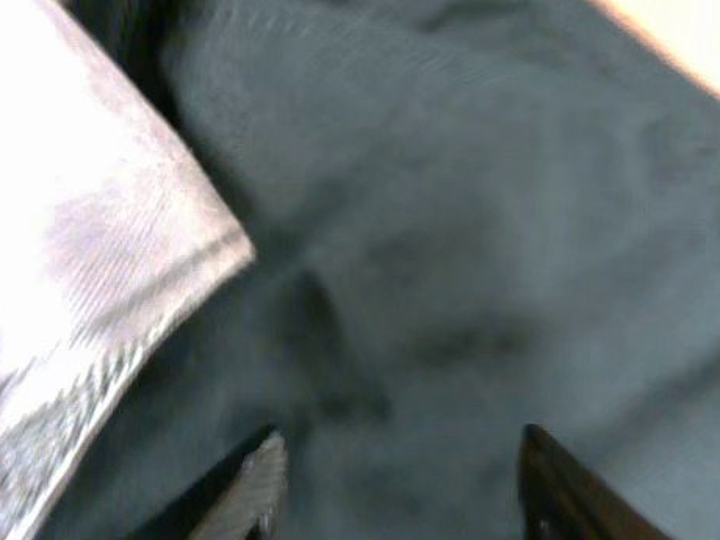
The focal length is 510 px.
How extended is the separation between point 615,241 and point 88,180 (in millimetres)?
169

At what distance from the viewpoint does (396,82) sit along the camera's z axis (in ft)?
0.509

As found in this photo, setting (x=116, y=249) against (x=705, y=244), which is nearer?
(x=116, y=249)

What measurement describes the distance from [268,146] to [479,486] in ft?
0.423

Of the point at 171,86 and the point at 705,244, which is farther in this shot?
the point at 705,244

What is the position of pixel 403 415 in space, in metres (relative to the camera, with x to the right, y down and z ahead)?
(0.014, 0.048, 0.166)

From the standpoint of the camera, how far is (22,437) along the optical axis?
122 millimetres

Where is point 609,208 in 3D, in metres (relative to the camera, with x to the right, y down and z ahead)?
(0.088, -0.022, 0.172)

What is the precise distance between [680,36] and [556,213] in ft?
0.266

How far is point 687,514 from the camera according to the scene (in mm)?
195

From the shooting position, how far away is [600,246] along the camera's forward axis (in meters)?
0.181

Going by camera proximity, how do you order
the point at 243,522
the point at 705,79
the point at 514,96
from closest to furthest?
the point at 243,522 < the point at 514,96 < the point at 705,79

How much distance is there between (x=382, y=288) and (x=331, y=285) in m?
0.017

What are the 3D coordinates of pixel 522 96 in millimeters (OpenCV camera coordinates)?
(52, -56, 158)

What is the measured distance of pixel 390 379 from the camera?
166 millimetres

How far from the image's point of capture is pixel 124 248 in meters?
0.130

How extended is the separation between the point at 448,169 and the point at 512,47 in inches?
1.67

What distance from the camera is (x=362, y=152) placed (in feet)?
0.521

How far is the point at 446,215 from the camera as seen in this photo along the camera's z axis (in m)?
0.167

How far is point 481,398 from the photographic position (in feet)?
0.567

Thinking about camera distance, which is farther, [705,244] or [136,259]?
[705,244]

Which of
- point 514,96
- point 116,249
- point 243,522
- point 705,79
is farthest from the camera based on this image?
point 705,79

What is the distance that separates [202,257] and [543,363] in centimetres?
12.1
